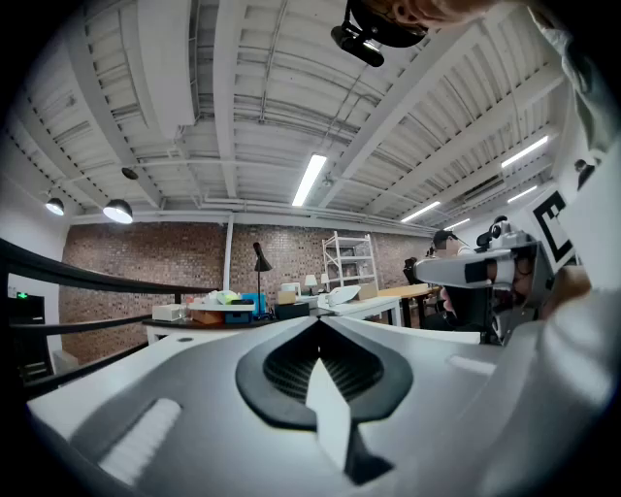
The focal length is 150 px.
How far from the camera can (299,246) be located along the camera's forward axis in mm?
3371

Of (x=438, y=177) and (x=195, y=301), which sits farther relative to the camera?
(x=438, y=177)

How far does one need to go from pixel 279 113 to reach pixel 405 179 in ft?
9.262

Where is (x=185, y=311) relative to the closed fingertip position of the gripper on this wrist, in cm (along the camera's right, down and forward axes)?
(-85.4, 38.9, 63.2)

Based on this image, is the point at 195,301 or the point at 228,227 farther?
the point at 228,227

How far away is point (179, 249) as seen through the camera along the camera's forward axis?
2422 millimetres

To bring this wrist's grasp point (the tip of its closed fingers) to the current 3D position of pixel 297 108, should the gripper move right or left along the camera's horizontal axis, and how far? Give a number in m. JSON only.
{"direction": "left", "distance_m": 0.212}

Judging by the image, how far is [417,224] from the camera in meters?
4.587

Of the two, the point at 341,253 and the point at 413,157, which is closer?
the point at 413,157

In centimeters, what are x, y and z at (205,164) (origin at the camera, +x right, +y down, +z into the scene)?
(-182.3, -135.4, 196.1)

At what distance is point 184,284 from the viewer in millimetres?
2285

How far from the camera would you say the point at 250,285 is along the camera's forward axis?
2.749 meters

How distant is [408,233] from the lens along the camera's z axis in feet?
16.162

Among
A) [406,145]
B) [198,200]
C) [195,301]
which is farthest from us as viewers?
[198,200]

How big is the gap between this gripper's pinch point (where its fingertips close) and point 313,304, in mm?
1093

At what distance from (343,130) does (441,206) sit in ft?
13.470

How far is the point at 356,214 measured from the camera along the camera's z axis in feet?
11.748

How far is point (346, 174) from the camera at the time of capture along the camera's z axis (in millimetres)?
2298

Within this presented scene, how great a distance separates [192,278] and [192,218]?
127.9 centimetres

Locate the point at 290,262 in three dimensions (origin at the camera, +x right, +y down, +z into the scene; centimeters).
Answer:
(-50.0, 39.6, 318.4)

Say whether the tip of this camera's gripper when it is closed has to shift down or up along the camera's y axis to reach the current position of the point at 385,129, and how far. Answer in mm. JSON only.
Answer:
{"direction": "up", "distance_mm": 1549}

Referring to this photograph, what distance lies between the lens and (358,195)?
134.84 inches

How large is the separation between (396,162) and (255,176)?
272.9cm

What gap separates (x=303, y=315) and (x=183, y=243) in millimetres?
3146

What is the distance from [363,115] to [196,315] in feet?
9.125

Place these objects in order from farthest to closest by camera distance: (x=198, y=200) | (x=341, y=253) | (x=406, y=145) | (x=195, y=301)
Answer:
(x=341, y=253), (x=198, y=200), (x=406, y=145), (x=195, y=301)

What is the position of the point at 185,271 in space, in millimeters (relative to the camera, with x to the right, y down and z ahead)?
(-2543, 534, 2361)
